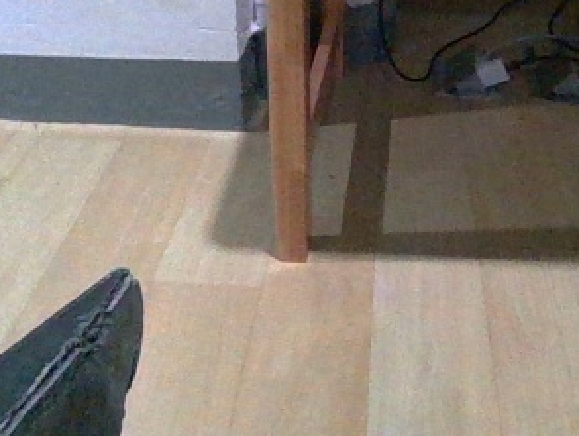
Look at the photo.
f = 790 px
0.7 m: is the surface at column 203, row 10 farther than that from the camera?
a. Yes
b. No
a.
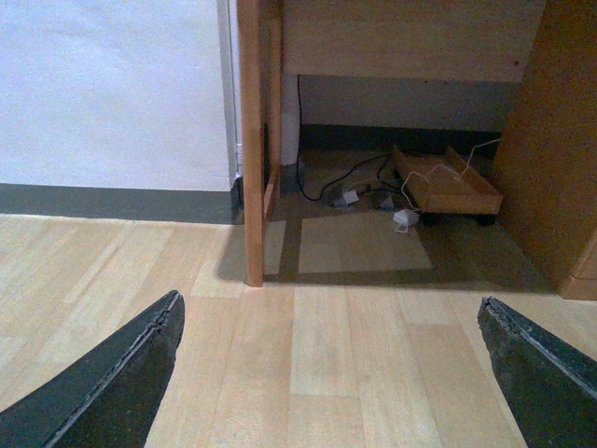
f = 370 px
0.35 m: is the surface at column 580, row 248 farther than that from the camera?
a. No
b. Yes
b.
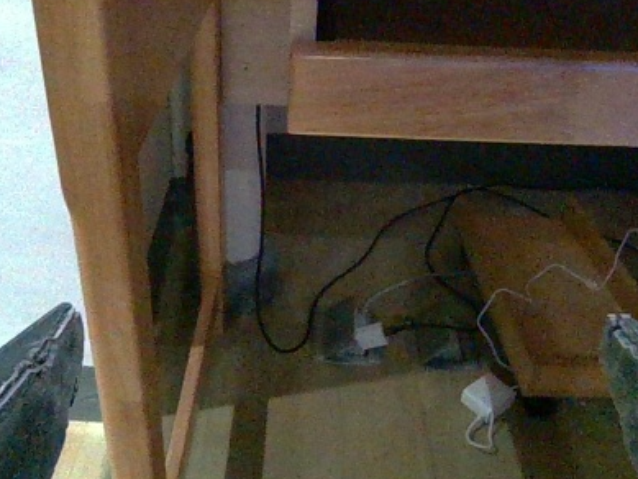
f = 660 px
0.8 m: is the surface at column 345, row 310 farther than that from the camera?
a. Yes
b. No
a.
